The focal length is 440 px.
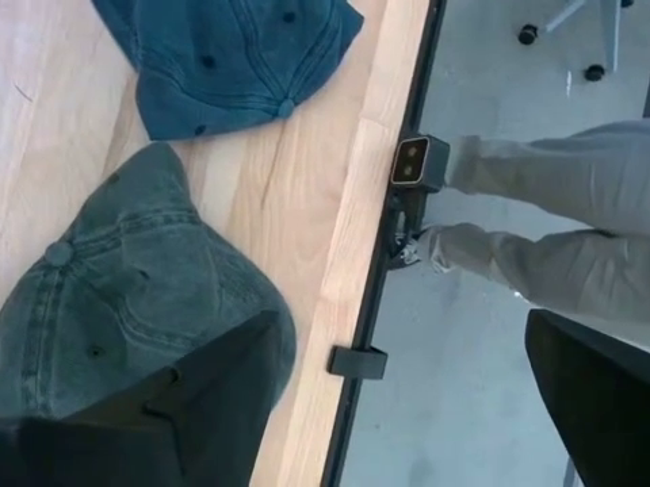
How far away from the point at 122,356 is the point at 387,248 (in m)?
0.247

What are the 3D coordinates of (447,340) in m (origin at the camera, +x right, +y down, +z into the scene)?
(0.443, 0.348, 1.543)

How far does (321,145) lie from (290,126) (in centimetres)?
3.2

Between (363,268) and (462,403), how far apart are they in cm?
138.4

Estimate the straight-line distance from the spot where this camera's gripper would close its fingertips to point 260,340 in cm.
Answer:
3.7

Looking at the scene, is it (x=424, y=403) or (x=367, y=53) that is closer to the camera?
(x=367, y=53)

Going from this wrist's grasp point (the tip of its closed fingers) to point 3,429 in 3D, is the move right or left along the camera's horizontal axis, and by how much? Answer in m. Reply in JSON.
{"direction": "left", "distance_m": 0.045}

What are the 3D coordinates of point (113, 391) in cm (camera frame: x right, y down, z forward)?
(-12.4, 8.7, 26.7)

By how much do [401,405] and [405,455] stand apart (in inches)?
7.21

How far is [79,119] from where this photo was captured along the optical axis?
324mm

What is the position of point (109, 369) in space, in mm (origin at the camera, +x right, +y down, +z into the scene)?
(-129, 76, 273)

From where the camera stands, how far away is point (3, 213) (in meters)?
0.310

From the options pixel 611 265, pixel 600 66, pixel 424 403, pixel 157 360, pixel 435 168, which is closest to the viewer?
pixel 157 360

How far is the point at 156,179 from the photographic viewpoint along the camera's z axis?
0.293 m

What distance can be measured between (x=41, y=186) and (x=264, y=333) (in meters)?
0.295

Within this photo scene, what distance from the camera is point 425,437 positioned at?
1.523m

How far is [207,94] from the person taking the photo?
32.3cm

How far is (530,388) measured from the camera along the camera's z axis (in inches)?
68.07

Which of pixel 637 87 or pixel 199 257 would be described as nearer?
pixel 199 257

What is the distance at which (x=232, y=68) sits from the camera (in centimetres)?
33.3

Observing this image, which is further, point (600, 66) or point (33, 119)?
point (600, 66)

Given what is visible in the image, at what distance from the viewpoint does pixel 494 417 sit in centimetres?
165.7

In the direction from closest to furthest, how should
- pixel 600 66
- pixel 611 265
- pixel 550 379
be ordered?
pixel 550 379
pixel 611 265
pixel 600 66

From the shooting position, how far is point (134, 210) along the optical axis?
11.16 inches

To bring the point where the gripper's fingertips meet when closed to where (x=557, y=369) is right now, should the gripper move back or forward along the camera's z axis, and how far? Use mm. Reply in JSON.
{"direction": "back", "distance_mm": 20}

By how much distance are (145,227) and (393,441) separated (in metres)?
1.410

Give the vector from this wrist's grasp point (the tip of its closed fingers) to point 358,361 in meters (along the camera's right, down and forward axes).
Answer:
(0.013, 0.092, 0.305)
